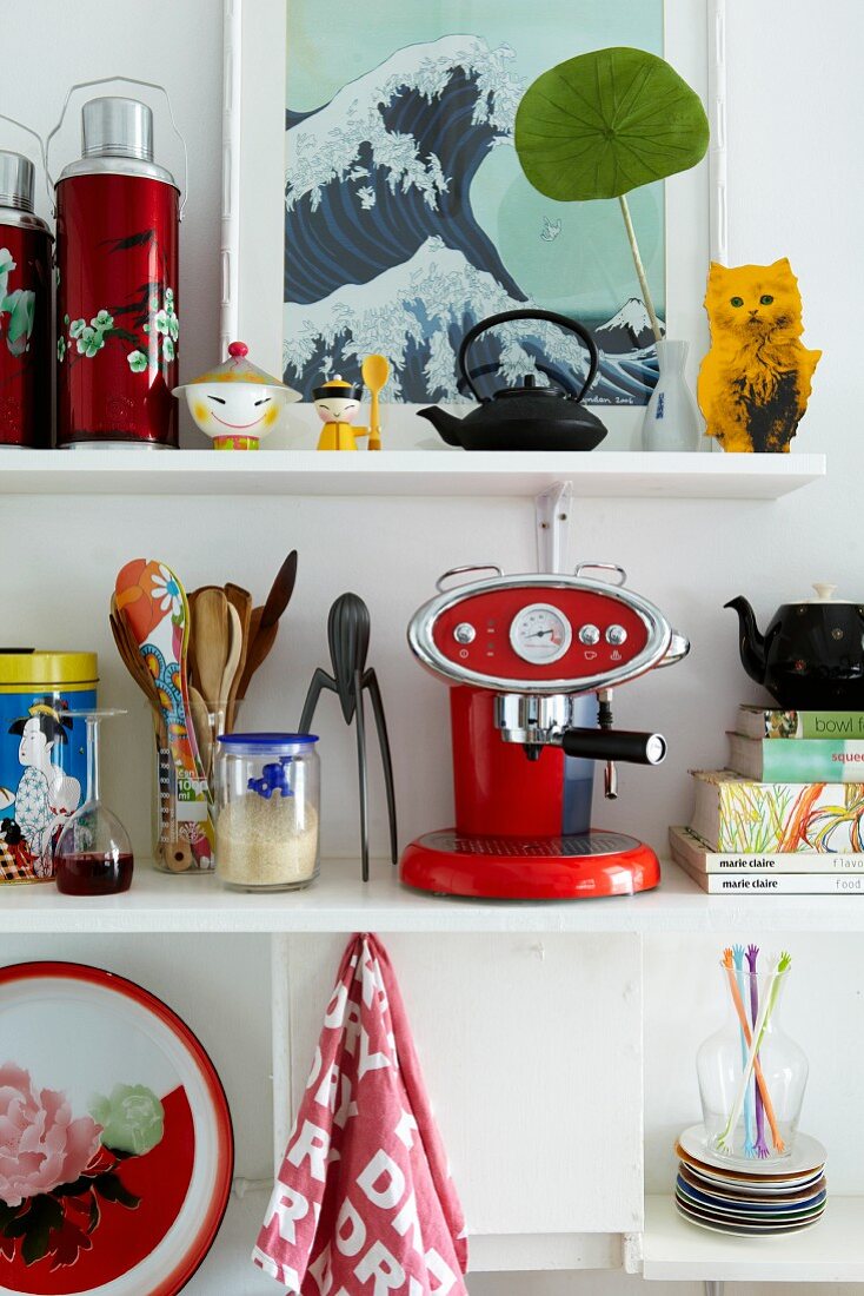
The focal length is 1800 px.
Q: dist the black cast iron teapot seen at (523, 403) to the flower-patterned spoon seen at (168, 673)?
A: 45 centimetres.
Q: dist pixel (772, 572) to the yellow cat figurine seen at (756, 358)?
A: 27 centimetres.
Q: dist the colourful plastic straw seen at (756, 1018) to the red thermos flask seen at (118, 284)?
A: 99 centimetres.
Q: dist pixel (469, 608) to pixel (393, 527)?
A: 25 centimetres.
Q: what depth is the flower-patterned spoon seen at (168, 673) at
A: 184 centimetres.
